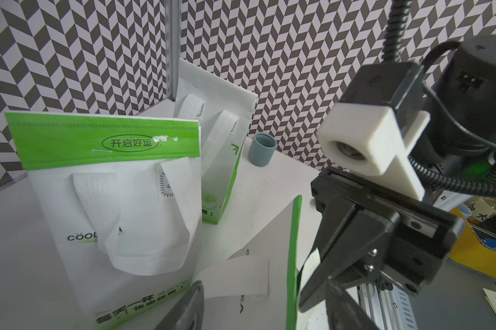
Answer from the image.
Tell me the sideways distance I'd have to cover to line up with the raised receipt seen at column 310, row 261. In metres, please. right by 0.036 metres
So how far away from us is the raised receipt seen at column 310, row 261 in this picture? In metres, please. 0.126 metres
